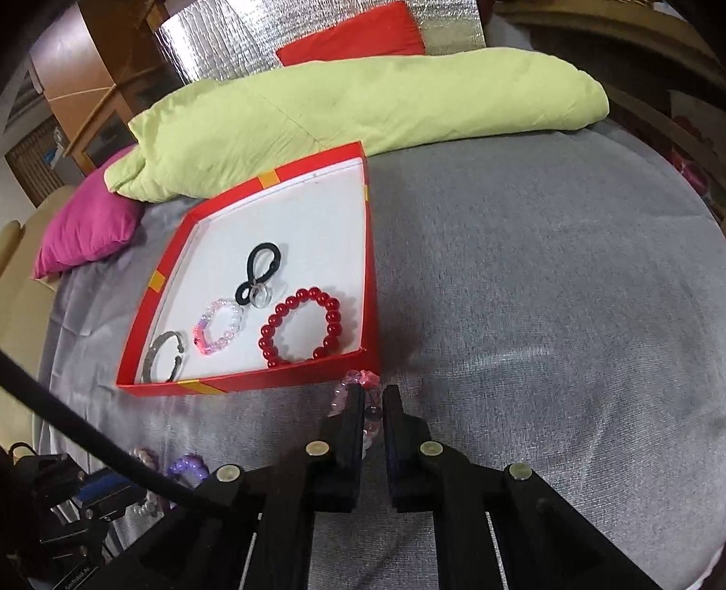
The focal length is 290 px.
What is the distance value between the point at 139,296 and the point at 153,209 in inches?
9.95

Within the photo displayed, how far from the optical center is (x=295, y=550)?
3.9 cm

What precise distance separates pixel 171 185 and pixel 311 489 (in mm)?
489

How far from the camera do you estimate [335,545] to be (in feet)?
0.36

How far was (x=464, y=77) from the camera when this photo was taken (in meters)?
0.26

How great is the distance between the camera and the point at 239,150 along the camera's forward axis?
351 millimetres

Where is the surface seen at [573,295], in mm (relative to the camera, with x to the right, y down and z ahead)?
(137, -3, 152)

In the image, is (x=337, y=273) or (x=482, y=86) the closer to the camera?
(x=337, y=273)

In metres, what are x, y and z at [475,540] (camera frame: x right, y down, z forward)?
(0.023, 0.050, 0.040)

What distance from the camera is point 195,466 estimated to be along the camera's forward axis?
150mm

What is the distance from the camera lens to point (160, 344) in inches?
9.54

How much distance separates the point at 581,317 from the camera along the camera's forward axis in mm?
142

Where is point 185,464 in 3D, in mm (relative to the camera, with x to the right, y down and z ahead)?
(-131, 120, 154)

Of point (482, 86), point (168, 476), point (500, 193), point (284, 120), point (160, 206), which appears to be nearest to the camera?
point (168, 476)

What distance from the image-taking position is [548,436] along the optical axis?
0.11m

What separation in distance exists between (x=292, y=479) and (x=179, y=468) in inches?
6.74

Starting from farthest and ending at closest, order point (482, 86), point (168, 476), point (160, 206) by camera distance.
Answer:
1. point (160, 206)
2. point (482, 86)
3. point (168, 476)

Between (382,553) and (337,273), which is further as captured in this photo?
(337,273)

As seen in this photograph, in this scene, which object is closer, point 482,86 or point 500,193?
point 500,193

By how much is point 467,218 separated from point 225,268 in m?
0.23

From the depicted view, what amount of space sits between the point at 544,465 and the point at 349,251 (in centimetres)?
19.6

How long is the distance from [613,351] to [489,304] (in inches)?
3.49

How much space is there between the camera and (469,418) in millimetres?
131
